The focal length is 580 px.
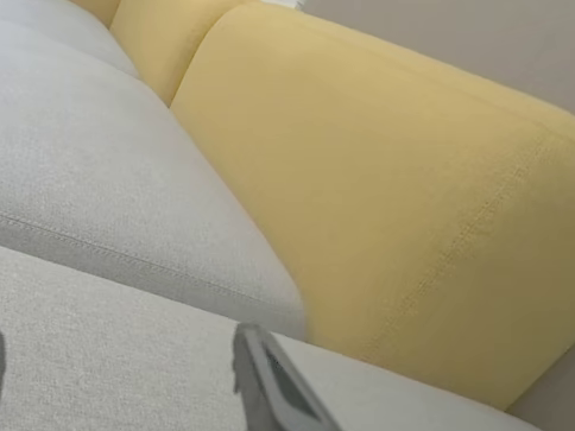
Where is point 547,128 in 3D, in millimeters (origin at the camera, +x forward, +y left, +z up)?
(774, -281, 93)

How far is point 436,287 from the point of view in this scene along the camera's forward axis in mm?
771

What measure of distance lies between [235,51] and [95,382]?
1217 millimetres

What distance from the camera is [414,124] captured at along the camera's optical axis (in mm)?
880

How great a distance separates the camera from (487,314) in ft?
2.618

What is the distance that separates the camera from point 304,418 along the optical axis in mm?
83

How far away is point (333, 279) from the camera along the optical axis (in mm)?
863

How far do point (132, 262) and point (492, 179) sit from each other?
0.421 m

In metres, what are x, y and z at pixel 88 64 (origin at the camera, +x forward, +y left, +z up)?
(1.319, 0.448, 0.353)

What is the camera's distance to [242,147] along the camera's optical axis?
4.016ft

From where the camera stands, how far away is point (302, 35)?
1.253 metres

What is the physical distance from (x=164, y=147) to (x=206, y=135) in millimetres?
403

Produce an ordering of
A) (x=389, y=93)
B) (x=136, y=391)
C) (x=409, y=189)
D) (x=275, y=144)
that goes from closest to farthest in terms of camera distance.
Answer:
(x=136, y=391), (x=409, y=189), (x=389, y=93), (x=275, y=144)

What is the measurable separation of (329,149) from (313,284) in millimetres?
231

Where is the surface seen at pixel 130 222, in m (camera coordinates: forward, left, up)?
(0.669, 0.180, -0.006)

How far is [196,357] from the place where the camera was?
421 mm

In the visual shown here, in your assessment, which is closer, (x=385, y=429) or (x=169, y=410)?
(x=169, y=410)

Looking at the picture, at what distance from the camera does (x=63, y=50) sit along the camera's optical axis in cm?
132.7

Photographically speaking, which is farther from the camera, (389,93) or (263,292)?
(389,93)

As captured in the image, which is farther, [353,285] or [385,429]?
[353,285]

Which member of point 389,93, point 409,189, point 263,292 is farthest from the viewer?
point 389,93

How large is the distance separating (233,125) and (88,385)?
1024 mm

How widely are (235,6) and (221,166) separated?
2.135ft
